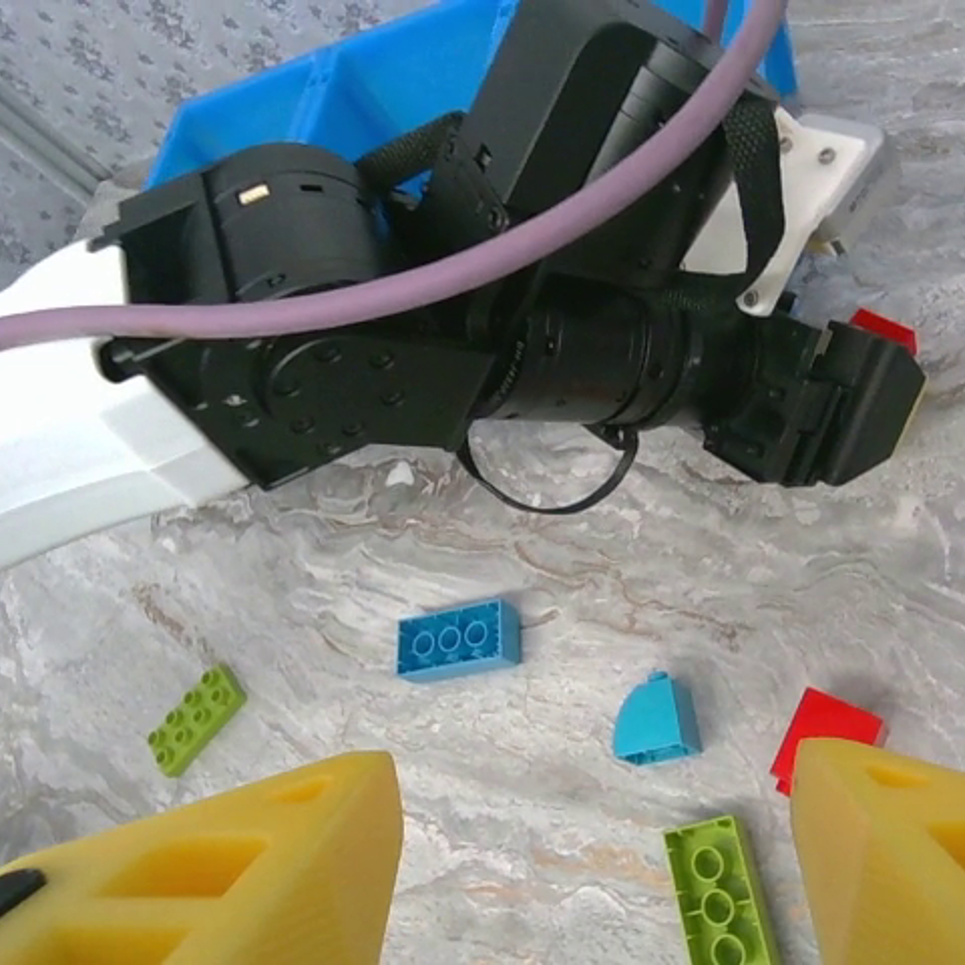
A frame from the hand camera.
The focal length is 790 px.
If a robot used the green brick located at <720, 895>'s position as its estimate of where the blue brick located at <459, 640> is, which way would that estimate be off in the image, right or left? right
After rotating the image a quarter turn to the right, would the blue brick located at <459, 640> sit above or below the red brick located at <827, 720>? above
Should a centred tool travel towards or away from the left side of the frame to grab the green brick located at <720, 895>? away from
